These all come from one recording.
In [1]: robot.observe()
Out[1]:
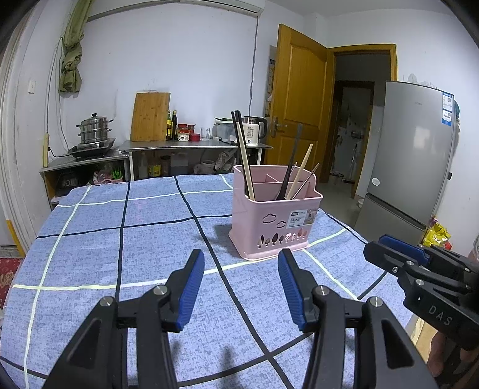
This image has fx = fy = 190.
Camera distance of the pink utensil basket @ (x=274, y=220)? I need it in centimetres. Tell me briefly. I'd say 29.6 cm.
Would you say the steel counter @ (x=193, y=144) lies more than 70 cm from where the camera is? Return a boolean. true
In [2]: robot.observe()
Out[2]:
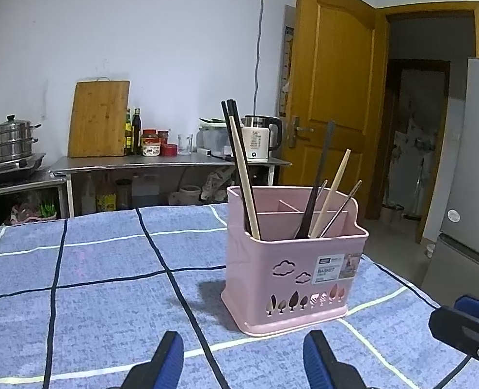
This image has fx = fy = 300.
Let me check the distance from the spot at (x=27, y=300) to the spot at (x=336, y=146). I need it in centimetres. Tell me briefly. About 182.0 cm.
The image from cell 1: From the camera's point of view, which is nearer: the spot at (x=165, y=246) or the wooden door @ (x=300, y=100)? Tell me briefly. The spot at (x=165, y=246) is closer.
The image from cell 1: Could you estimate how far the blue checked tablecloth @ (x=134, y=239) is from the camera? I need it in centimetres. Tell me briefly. I'd estimate 31.6 cm.
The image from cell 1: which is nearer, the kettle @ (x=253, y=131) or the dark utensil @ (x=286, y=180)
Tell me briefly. The dark utensil is the nearer one.
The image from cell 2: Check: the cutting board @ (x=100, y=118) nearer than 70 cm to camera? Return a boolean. false
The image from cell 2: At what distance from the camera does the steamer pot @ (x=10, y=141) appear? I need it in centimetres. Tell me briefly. The depth is 106.5 cm.
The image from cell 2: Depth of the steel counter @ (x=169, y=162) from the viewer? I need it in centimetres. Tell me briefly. About 134.3 cm from the camera.
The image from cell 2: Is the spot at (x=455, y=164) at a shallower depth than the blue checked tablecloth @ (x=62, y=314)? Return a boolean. false
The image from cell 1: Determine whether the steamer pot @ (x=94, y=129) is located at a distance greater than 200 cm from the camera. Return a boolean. false
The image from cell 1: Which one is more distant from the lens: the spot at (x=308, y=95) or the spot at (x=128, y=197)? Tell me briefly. the spot at (x=308, y=95)
